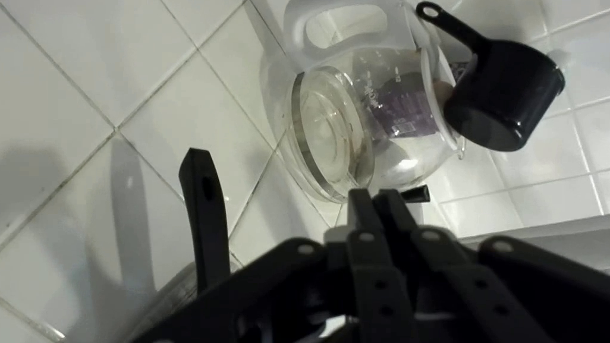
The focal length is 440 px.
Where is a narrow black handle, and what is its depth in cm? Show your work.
Location: (198, 178)
Opposite edges: (190, 222), (225, 216)
Apparent size = sqrt((225 - 190)^2 + (222 - 216)^2) = 36 px
Real size ≈ 2.1 cm
Distance from the camera = focal length * real size / apparent size = 440 * 2.1 / 36 = 25.7 cm
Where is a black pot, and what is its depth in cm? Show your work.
Location: (511, 83)
Opposite edges: (453, 128), (493, 39)
Apparent size = sqrt((493 - 453)^2 + (128 - 39)^2) = 98 px
Real size ≈ 7.8 cm
Distance from the camera = focal length * real size / apparent size = 440 * 7.8 / 98 = 35.0 cm
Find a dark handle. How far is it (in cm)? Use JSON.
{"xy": [431, 12], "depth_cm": 36.9}
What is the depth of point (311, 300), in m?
0.121
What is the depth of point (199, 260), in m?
0.243
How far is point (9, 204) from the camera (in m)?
0.220
